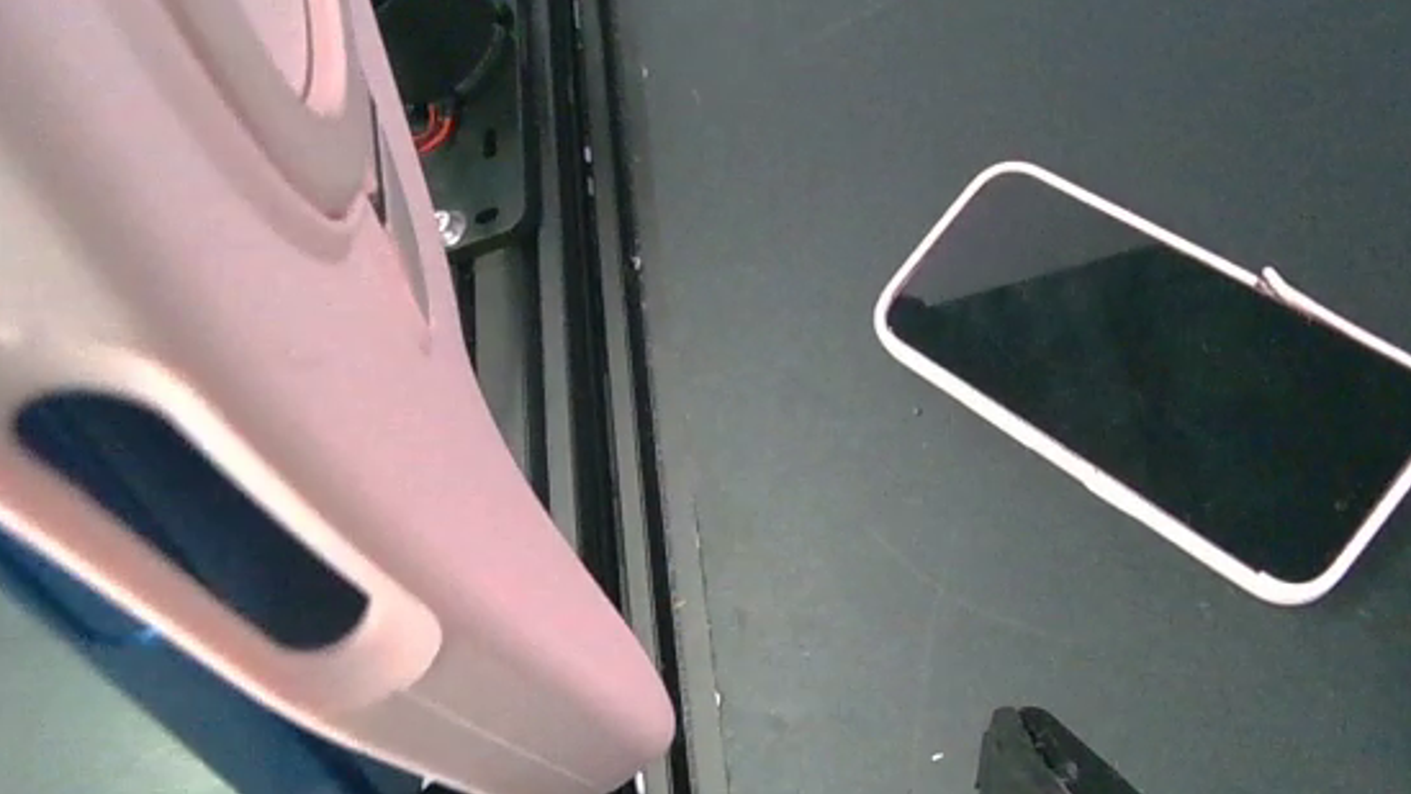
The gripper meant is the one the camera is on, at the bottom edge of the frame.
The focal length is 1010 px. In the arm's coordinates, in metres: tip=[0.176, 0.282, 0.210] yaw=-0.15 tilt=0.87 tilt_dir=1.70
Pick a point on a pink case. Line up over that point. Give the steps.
Pink case: at (93, 265)
Where the gripper would land: (777, 761)
Error right in the image ≈ -0.002 m
Error up in the image ≈ 0.015 m
Image right, in the arm's axes = (cos(yaw), sin(yaw)) = (cos(-0.15), sin(-0.15)) = (0.989, -0.149)
Image up, in the arm's axes = (-sin(yaw), cos(yaw)) = (0.149, 0.989)
Move = error right * image right + error up * image up = -0.002 * (0.989, -0.149) + 0.015 * (0.149, 0.989) = (0.000, 0.015) m
Goal = tip + move = (0.176, 0.282) + (0.000, 0.015) = (0.176, 0.297) m
Length of the move = sqrt(0.000^2 + 0.015^2) = 0.015 m
Lined up already (within 0.02 m)? 0.015 < 0.02, so yes
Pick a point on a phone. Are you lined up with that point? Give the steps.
Phone: at (1240, 420)
Where the gripper would land: (777, 761)
Error right in the image ≈ 0.074 m
Error up in the image ≈ 0.095 m
Image right, in the arm's axes = (cos(yaw), sin(yaw)) = (cos(-0.15), sin(-0.15)) = (0.989, -0.149)
Image up, in the arm's axes = (-sin(yaw), cos(yaw)) = (0.149, 0.989)
Move = error right * image right + error up * image up = 0.074 * (0.989, -0.149) + 0.095 * (0.149, 0.989) = (0.087, 0.083) m
Goal = tip + move = (0.176, 0.282) + (0.087, 0.083) = (0.263, 0.365) m
Length of the move = sqrt(0.087^2 + 0.083^2) = 0.120 m
Lined up (within 0.02 m)? 0.120 >= 0.02, so no
